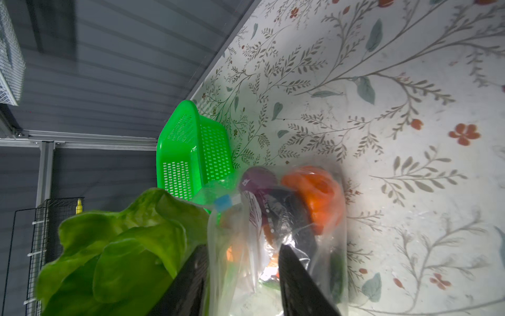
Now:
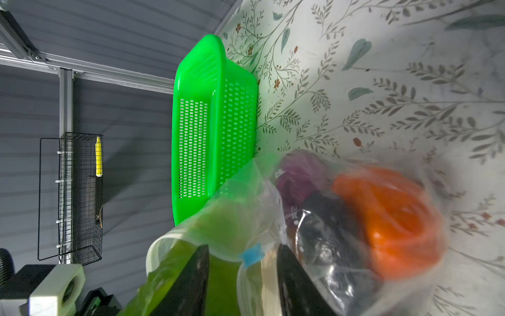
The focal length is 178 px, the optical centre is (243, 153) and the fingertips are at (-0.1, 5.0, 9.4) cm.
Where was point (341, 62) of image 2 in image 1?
[270, 116]
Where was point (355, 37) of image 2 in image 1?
[274, 101]
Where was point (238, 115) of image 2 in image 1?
[216, 156]
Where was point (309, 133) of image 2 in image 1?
[261, 163]
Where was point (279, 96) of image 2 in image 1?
[238, 141]
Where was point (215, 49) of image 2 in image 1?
[190, 111]
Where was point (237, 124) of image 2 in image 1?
[217, 162]
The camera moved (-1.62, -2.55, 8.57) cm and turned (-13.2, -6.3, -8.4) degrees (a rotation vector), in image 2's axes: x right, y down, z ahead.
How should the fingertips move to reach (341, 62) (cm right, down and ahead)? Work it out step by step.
Same point in image 1: (270, 116)
Lens distortion: small
Corrected for the turn = (270, 116) rotated by (13.2, 6.3, 8.4) degrees = (302, 75)
Parallax in x = 302 - 341 = -39 px
Pixels from centre = 302 - 243 = 59 px
Depth = (focal length * move right - pixels from centre * move ahead) / parallax = (178 * (-1.62) - 59 * 8.57) / (-39) = (-288.36 - 505.63) / (-39) = -793.99 / (-39) = 20.4 cm
Right of the camera ~ 11.3 cm
Down from the camera ~ -9.9 cm
Offset = (right, down, depth) - fingertips = (11.3, -9.9, 20.4) - (-0.1, 5.0, 9.4) = (11.4, -14.9, 11.0) cm
Would closing now pinch that exact spot? no
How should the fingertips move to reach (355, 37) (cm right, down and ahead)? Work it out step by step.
Same point in image 1: (274, 101)
Lens distortion: small
Corrected for the turn = (274, 101) rotated by (13.2, 6.3, 8.4) degrees = (311, 58)
Parallax in x = 311 - 355 = -44 px
Pixels from centre = 311 - 243 = 68 px
Depth = (focal length * move right - pixels from centre * move ahead) / parallax = (178 * (-1.62) - 68 * 8.57) / (-44) = (-288.36 - 582.76) / (-44) = -871.12 / (-44) = 19.8 cm
Right of the camera ~ 12.5 cm
Down from the camera ~ -12.2 cm
Offset = (right, down, depth) - fingertips = (12.5, -12.2, 19.8) - (-0.1, 5.0, 9.4) = (12.6, -17.2, 10.4) cm
Would closing now pinch that exact spot? no
